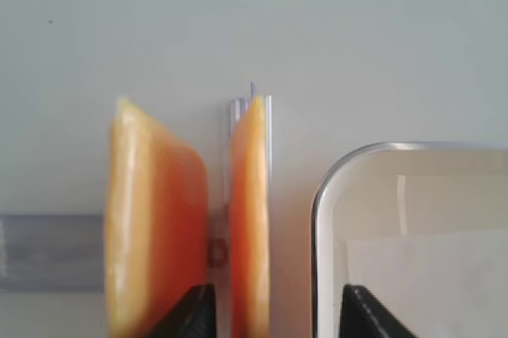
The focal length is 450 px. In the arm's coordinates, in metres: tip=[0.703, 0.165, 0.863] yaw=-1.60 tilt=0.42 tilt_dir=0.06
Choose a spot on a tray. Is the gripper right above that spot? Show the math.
Tray: pixel (321, 274)
Where the gripper would land: (278, 303)
Error right in the image ≈ 0.017 m
Error up in the image ≈ -0.001 m
Image right, in the arm's axes = (cos(yaw), sin(yaw)) = (cos(-1.60), sin(-1.60)) = (-0.029, -1.000)
Image up, in the arm's axes = (-sin(yaw), cos(yaw)) = (1.000, -0.029)
Move = error right · image right + error up · image up = 0.017 · (-0.029, -1.000) + (-0.001) · (1.000, -0.029) = (-0.001, -0.017) m
Target = tip + move = (0.703, 0.165) + (-0.001, -0.017) = (0.702, 0.148) m
Length of the move = √((-0.001)² + (-0.017)²) = 0.017 m
Lined up (within 0.02 m)? 0.017 < 0.02, so yes
